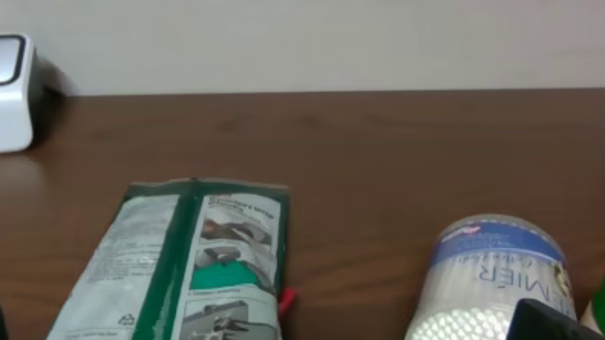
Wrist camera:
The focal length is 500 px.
Judging by depth only, is the surface at [132, 106] nearer to the viewer than the surface at [556, 255]? Answer: Nope
How far into the scene is the surface at [363, 319], counting from the camera? Answer: Its depth is about 32.1 centimeters.
What's the distance from my viewpoint to the surface at [357, 42]? Answer: Approximately 60.2 centimeters.
Please verify whether the lens is less than 30 centimeters from the surface at [418, 3]. Answer: Nope
